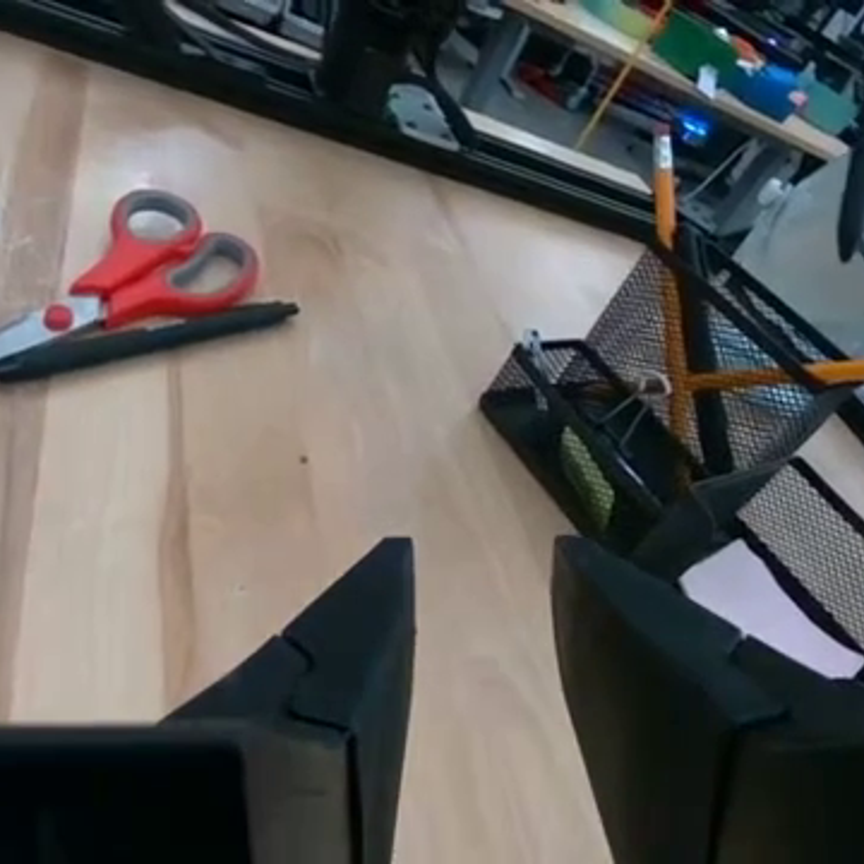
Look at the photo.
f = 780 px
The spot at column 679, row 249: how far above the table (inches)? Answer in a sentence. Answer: Relative to the table, the height of the spot at column 679, row 249 is 3.9 inches.
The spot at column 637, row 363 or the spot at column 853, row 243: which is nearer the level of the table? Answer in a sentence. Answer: Of the spot at column 637, row 363 and the spot at column 853, row 243, the spot at column 637, row 363 is lower.
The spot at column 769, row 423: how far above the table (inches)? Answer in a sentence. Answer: The spot at column 769, row 423 is 2.7 inches above the table.
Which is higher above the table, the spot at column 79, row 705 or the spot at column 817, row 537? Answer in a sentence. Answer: Of the spot at column 79, row 705 and the spot at column 817, row 537, the spot at column 817, row 537 is higher.
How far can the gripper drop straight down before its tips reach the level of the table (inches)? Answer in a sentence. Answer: The fingertips are 5.0 inches off the table.
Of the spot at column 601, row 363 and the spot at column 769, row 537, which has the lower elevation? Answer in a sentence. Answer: The one that's lower is the spot at column 769, row 537.
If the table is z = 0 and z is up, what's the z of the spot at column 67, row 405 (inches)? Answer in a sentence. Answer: Measured up from the table, the spot at column 67, row 405 is at 0.0 inches.
